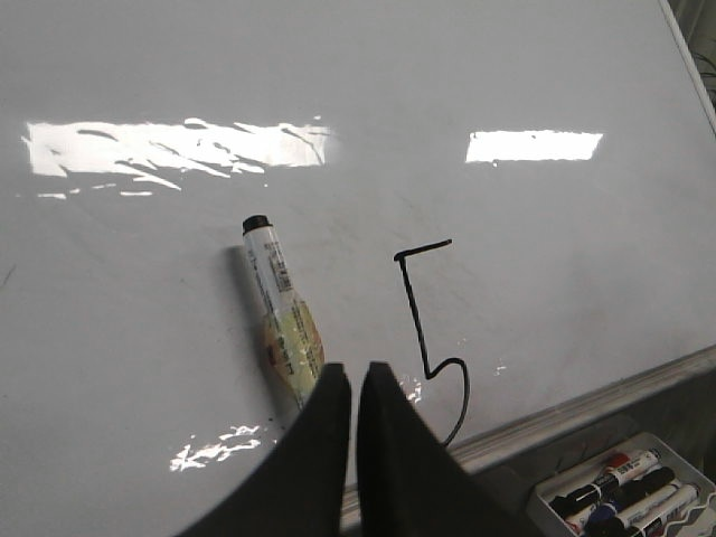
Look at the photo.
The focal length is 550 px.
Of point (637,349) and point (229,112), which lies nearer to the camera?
Between point (637,349) and point (229,112), the lens is nearest to point (229,112).
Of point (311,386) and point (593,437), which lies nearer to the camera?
Between point (311,386) and point (593,437), the lens is nearest to point (311,386).
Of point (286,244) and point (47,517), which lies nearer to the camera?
Between point (286,244) and point (47,517), the lens is nearest to point (47,517).
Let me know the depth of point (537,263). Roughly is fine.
The range from the camera to point (537,263) is 41 centimetres.
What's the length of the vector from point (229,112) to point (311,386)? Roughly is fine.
The Euclidean distance from point (229,112) to point (311,386) measures 16 centimetres.
